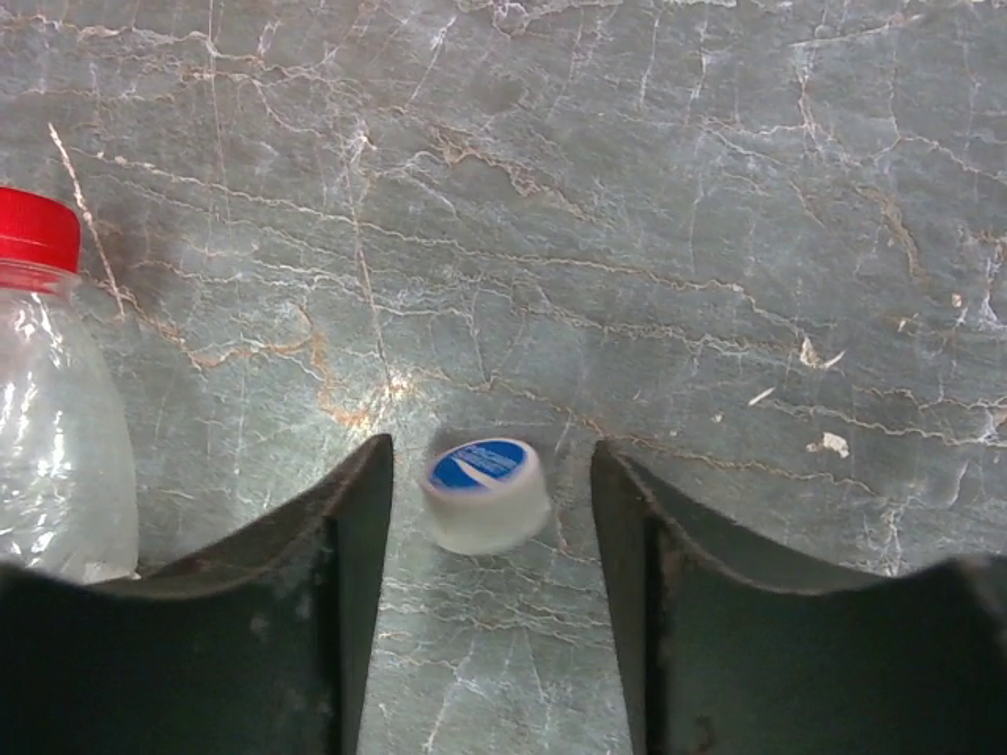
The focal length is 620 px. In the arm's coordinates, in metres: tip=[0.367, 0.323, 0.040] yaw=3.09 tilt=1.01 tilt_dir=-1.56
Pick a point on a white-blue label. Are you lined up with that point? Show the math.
White-blue label: at (477, 464)
Spot straight below the gripper: (498, 452)
Gap right in the picture ~ -0.006 m
Gap up in the picture ~ -0.003 m
Picture right, in the arm's axes = (cos(yaw), sin(yaw)) = (cos(3.09), sin(3.09)) = (-0.999, 0.052)
Picture up, in the arm's axes = (-sin(yaw), cos(yaw)) = (-0.052, -0.999)
Move = gap right * picture right + gap up * picture up = -0.006 * (-0.999, 0.052) + (-0.003) * (-0.052, -0.999) = (0.006, 0.003) m
New position = tip + move = (0.367, 0.323) + (0.006, 0.003) = (0.373, 0.326) m
Length of the move = sqrt(0.006**2 + 0.003**2) = 0.007 m
Lined up (within 0.02 m)? 0.007 < 0.02, so yes
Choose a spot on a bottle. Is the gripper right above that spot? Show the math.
Bottle: at (68, 475)
Spot straight below the gripper: (498, 452)
Gap right in the picture ~ -0.101 m
Gap up in the picture ~ -0.005 m
Picture right, in the arm's axes = (cos(yaw), sin(yaw)) = (cos(3.09), sin(3.09)) = (-0.999, 0.052)
Picture up, in the arm's axes = (-sin(yaw), cos(yaw)) = (-0.052, -0.999)
Move = gap right * picture right + gap up * picture up = -0.101 * (-0.999, 0.052) + (-0.005) * (-0.052, -0.999) = (0.101, 0.000) m
New position = tip + move = (0.367, 0.323) + (0.101, 0.000) = (0.468, 0.323) m
Length of the move = sqrt(0.101**2 + 0.000**2) = 0.101 m
Lined up (within 0.02 m)? 0.101 >= 0.02, so no
